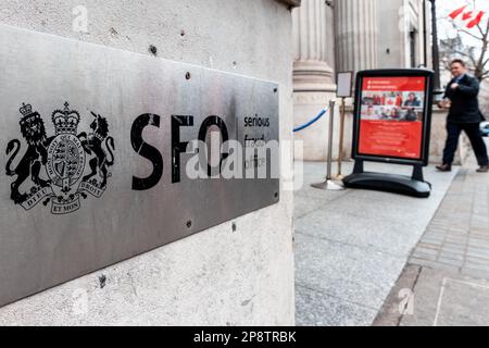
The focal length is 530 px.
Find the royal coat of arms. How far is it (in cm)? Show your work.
Location: (60, 161)
Edges: (11, 190), (108, 132)
Size in pixels = sqrt((108 - 11)^2 + (190 - 132)^2) = 113 px
True size: about 20.0 cm
Distance from the camera = focal length * true size / size in pixels = 530 * 20.0 / 113 = 93.8 cm
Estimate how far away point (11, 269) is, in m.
0.894
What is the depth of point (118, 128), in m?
0.992
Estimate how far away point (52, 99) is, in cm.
91.4
